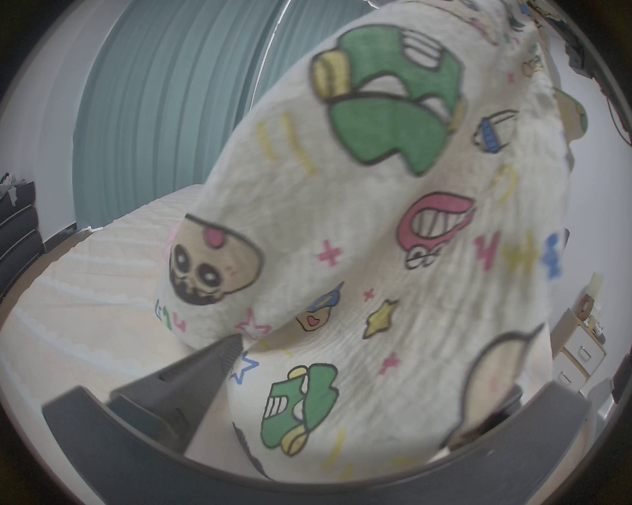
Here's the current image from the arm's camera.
[INFO] lens-to-spot at pixel (196, 180) distance (millimeters): 1118
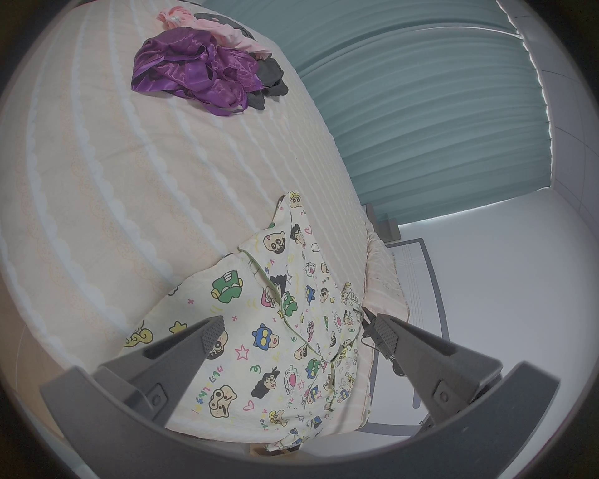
[INFO] lens-to-spot at pixel (375, 200) distance (millimeters): 1596
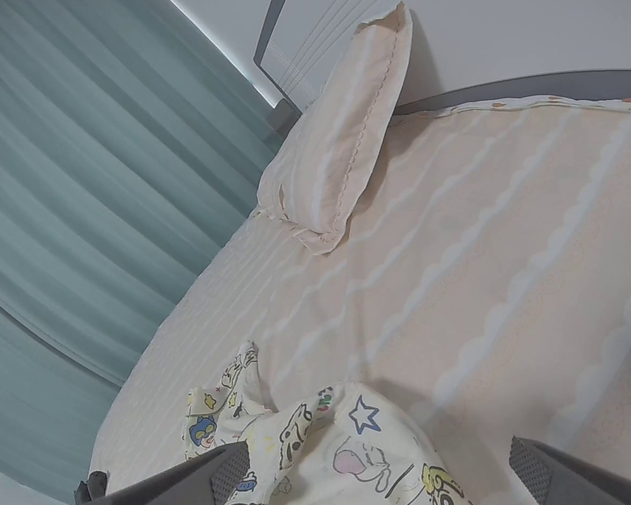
[INFO] lens-to-spot at pixel (336, 323) distance (millimeters): 280
